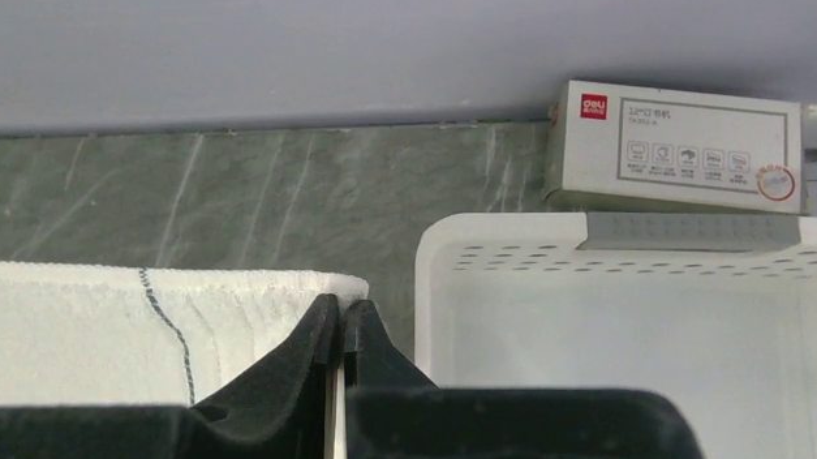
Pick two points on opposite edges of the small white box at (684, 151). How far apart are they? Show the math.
True size ~ 11.6 cm
Edges: (549, 143), (800, 159)
Size in the image = sqrt((800 - 549)**2 + (159 - 143)**2) = 252 px
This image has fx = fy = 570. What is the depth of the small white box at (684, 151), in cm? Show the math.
Depth = focal length * true size / size in the image = 570 * 11.6 / 252 = 26.2 cm
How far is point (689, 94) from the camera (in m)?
0.273
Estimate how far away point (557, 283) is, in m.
0.286
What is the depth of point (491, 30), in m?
0.233
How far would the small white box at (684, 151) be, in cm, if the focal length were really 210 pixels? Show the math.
Depth = focal length * true size / size in the image = 210 * 11.6 / 252 = 9.7 cm
